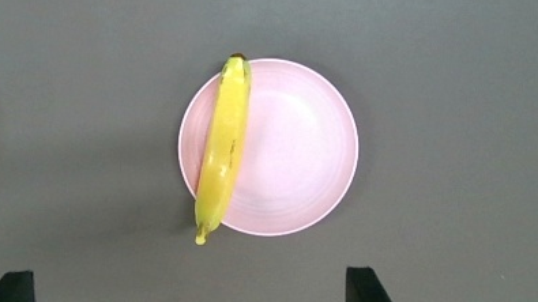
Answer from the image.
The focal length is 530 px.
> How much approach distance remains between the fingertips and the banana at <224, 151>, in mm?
387
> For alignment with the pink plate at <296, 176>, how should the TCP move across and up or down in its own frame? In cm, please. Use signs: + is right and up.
9.5, -9.1
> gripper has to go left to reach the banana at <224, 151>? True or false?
False
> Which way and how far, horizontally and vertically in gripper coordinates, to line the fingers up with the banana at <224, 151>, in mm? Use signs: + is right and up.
13, -54
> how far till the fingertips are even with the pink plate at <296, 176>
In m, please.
0.423
